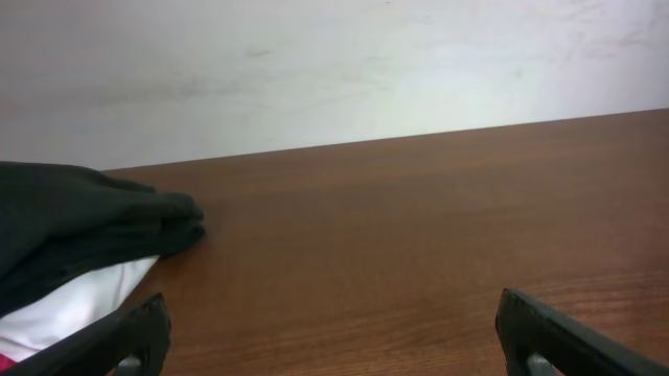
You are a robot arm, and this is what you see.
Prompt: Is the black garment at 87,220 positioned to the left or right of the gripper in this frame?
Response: left

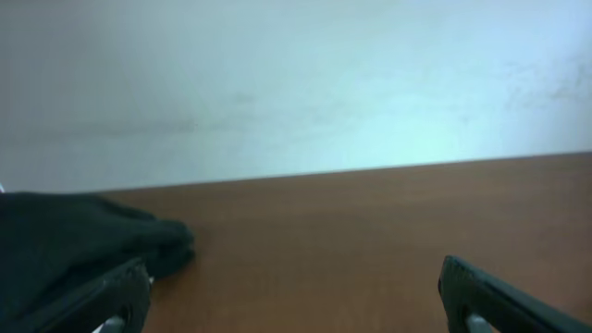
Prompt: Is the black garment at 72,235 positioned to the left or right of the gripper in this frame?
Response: left

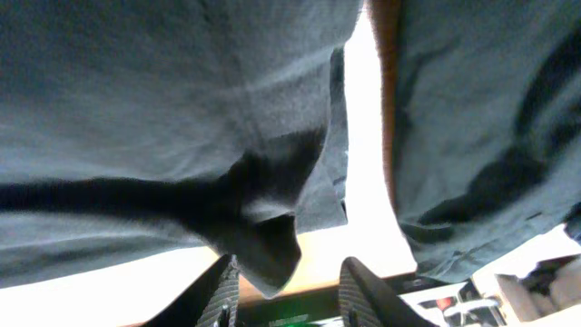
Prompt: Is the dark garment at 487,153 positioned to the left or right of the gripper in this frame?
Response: right

